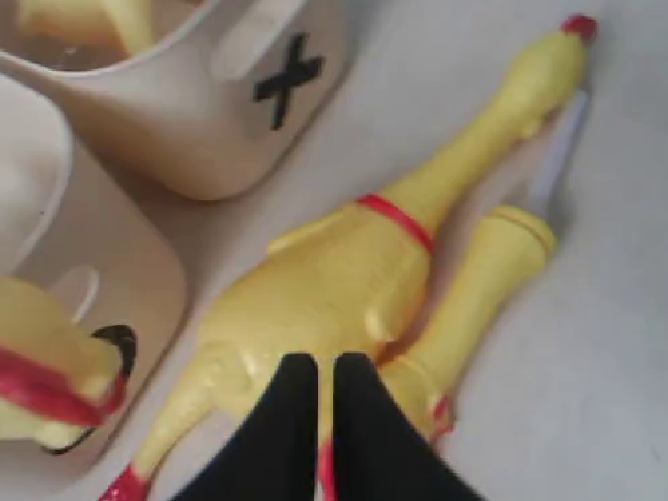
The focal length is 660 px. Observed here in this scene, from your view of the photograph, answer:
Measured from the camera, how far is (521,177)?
0.37 m

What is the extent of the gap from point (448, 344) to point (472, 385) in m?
0.04

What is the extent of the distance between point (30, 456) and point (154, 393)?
0.273ft

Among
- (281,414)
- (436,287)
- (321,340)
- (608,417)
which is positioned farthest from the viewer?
(436,287)

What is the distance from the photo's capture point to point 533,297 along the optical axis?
338mm

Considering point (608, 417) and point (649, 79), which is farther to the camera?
point (649, 79)

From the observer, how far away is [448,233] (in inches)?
14.30

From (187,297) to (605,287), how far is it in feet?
0.72

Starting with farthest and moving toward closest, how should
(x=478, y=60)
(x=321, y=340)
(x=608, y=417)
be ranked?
(x=478, y=60)
(x=608, y=417)
(x=321, y=340)

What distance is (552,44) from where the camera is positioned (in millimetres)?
334

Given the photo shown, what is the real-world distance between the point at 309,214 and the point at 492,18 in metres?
0.18

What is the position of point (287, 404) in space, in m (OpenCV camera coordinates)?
(-0.007, 0.022, 0.096)

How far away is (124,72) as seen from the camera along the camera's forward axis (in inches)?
11.02

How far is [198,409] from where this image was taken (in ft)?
0.99

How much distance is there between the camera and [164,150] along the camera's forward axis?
34.3 centimetres

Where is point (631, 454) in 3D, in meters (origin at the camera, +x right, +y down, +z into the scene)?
(0.130, 0.089, 0.299)

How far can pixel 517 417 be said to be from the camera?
1.034 feet

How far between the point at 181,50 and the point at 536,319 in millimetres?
213

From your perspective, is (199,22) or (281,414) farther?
(199,22)

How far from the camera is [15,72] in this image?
0.30 meters

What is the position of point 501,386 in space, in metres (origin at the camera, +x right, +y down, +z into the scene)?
(0.081, 0.065, 0.323)

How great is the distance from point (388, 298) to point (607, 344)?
111 mm

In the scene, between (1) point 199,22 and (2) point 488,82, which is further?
(2) point 488,82
